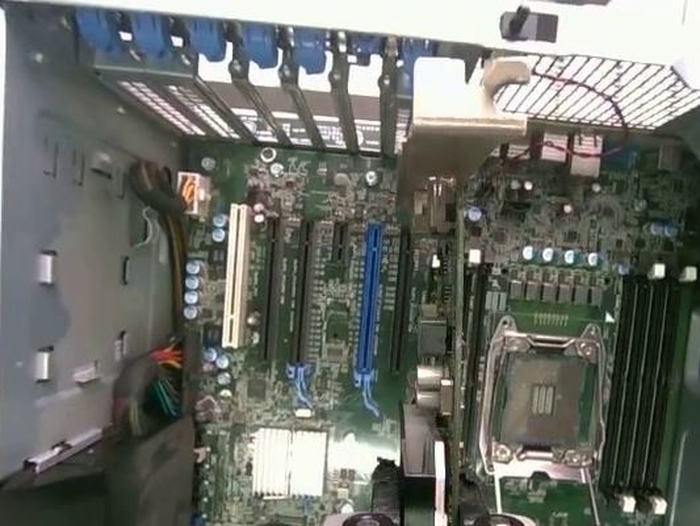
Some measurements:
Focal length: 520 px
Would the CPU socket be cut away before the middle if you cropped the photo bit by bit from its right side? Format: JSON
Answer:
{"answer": "yes"}
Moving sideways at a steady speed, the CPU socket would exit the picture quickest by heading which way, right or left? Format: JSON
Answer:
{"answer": "right"}
